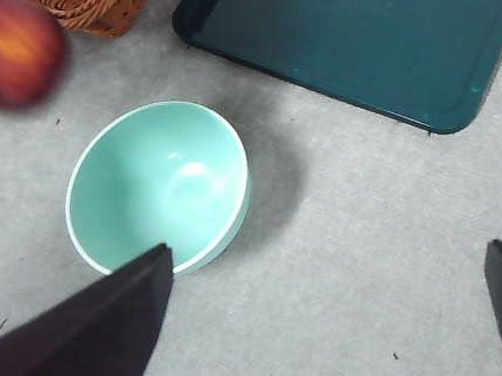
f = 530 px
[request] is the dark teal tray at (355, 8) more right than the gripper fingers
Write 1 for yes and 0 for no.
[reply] 1
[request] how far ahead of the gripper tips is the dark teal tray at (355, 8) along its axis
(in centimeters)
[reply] 34.0
